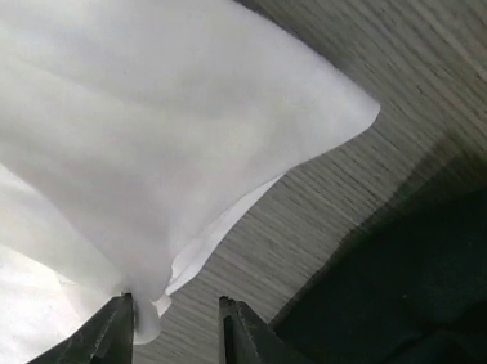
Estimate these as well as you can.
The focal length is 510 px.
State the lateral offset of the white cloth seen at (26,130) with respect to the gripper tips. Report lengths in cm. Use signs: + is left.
4.7
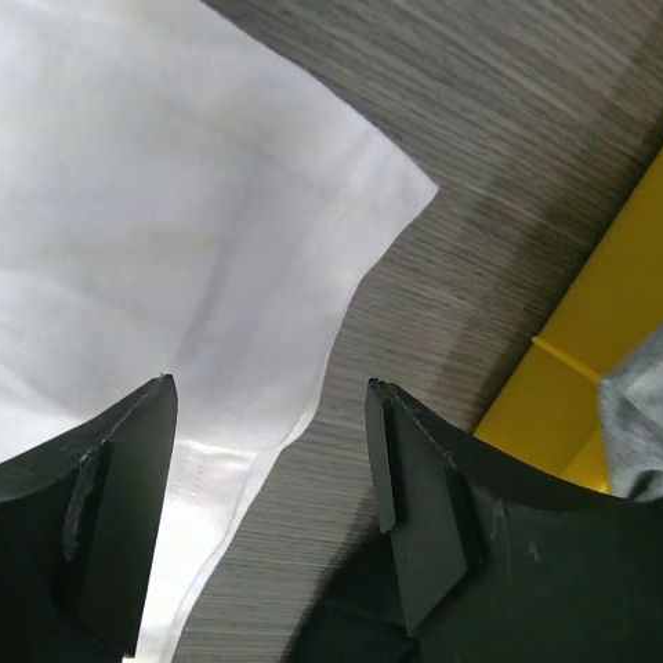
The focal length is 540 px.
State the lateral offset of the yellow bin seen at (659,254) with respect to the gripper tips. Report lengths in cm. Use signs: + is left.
-11.6
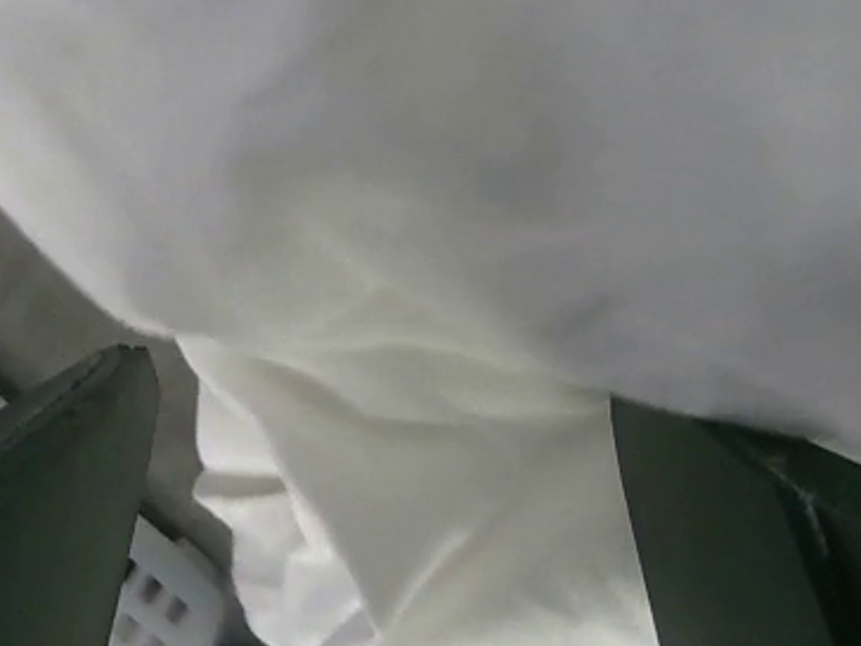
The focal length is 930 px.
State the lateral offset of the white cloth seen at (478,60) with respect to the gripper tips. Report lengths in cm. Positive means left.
-1.3
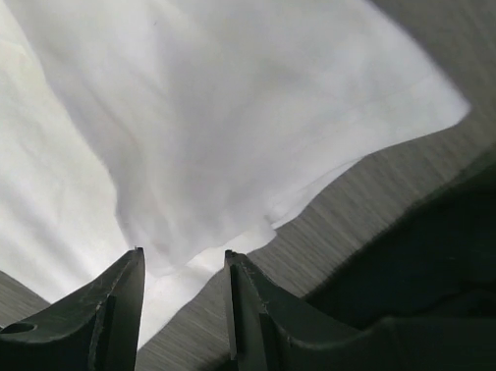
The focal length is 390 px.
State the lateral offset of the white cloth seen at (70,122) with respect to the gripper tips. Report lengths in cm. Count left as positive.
5.0
